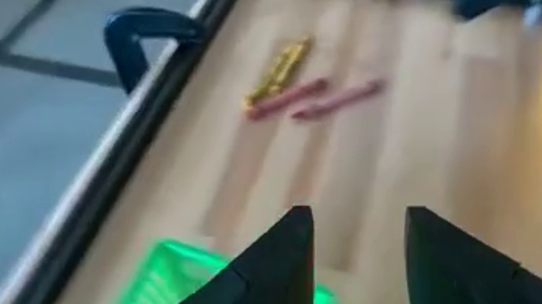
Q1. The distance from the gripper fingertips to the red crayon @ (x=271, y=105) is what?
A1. 0.323 m

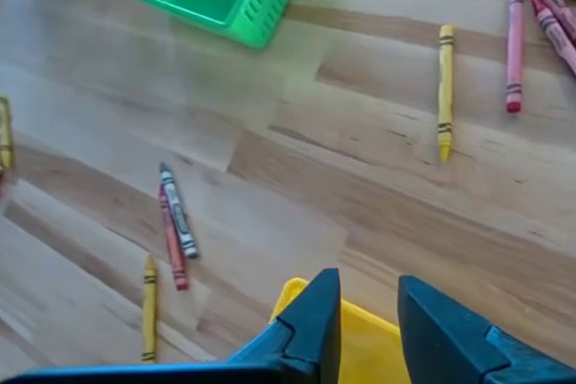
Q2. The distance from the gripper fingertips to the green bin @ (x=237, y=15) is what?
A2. 0.243 m

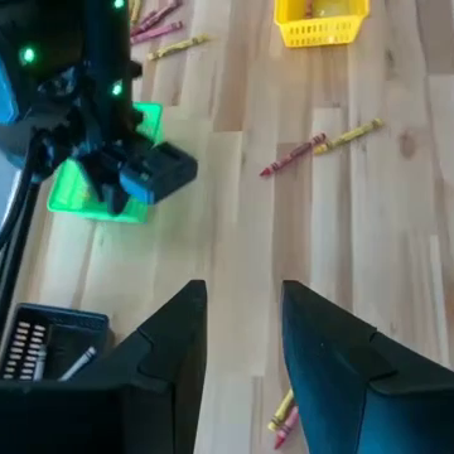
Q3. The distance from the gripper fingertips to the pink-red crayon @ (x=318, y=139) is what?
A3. 0.427 m

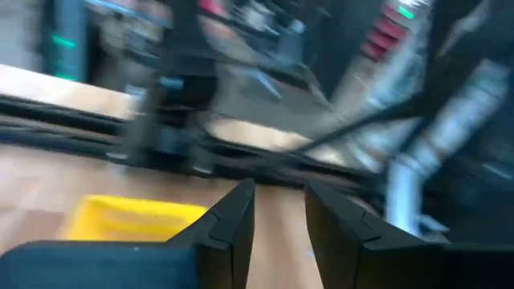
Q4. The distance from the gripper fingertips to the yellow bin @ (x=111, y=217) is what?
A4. 0.204 m

